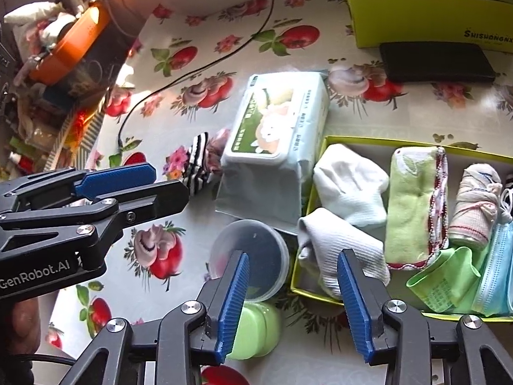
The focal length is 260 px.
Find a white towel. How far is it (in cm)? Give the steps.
Position in the image: (325, 233)
Endpoints: (299, 261), (377, 239)
Size in the image = sqrt((377 - 299)^2 + (261 - 239)^2) = 81 px
Actual size ≈ 6.5 cm
Distance = focal length * actual size / size in the image = 260 * 6.5 / 81 = 20.9 cm
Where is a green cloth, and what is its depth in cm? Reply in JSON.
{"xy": [443, 285], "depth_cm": 18.3}
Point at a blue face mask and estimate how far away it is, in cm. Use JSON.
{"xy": [499, 292], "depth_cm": 15.6}
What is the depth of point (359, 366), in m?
0.199
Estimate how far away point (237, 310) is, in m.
0.090
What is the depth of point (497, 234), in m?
0.180
